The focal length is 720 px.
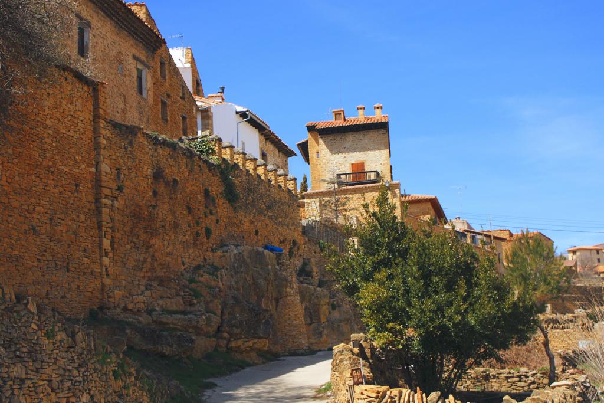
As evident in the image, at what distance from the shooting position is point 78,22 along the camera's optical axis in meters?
25.8

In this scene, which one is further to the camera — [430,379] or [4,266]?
[430,379]

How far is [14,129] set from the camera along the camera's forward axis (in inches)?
666

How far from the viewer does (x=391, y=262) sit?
2133 cm

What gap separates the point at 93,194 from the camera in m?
19.5

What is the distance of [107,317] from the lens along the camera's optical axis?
62.3ft

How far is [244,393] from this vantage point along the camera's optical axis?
18.6 m

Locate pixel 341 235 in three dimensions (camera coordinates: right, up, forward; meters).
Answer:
(2.16, -1.88, 39.75)

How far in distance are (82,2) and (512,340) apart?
62.2 ft

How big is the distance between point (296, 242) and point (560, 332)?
1282 cm

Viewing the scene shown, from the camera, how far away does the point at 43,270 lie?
17281 millimetres

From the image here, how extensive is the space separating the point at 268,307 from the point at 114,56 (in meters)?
11.4

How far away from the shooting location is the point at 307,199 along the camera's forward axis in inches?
1989

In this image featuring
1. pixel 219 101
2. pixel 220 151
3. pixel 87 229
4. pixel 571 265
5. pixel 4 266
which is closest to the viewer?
pixel 4 266

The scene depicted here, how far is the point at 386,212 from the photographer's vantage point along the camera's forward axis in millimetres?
22172

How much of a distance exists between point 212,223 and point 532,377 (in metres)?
12.3

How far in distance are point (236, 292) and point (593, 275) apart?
6009 centimetres

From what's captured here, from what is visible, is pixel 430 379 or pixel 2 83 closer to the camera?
pixel 2 83

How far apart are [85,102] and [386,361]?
1125 cm

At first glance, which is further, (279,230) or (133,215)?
(279,230)

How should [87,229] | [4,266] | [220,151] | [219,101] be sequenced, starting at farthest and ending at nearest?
[219,101] → [220,151] → [87,229] → [4,266]

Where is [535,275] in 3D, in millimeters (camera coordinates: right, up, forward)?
(16199, -5148, 50031)

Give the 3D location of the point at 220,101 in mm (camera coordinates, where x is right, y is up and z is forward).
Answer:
(-4909, 6069, 43719)
